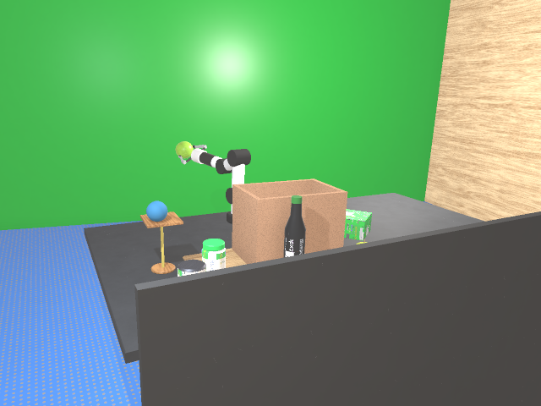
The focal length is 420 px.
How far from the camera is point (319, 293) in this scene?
0.743m

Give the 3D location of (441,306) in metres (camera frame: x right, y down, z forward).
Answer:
(0.371, 0.225, 0.920)

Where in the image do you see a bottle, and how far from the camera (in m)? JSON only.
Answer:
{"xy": [295, 230], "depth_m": 1.173}

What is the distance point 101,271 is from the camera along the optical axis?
121.2 cm

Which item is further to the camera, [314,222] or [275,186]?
[275,186]

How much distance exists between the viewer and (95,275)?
2.664m

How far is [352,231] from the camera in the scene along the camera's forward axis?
5.045ft

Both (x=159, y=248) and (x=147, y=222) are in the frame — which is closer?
(x=147, y=222)

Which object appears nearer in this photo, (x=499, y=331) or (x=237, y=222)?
(x=499, y=331)

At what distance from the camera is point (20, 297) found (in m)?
2.365

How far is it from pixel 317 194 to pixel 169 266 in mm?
483

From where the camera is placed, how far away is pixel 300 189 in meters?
1.442

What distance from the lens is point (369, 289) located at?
0.801 m

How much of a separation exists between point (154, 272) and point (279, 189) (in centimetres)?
47.8

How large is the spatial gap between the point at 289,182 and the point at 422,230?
0.615 m

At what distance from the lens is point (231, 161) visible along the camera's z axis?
5.302 ft

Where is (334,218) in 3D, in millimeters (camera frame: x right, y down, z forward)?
(196, 48, 1302)

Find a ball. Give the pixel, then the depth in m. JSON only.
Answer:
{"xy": [156, 211], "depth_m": 1.137}
